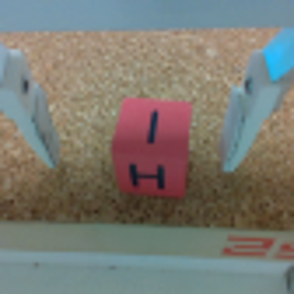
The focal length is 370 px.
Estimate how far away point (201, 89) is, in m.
0.224
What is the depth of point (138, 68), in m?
0.238
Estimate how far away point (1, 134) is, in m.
0.210
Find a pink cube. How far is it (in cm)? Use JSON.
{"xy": [152, 141], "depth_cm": 15.7}
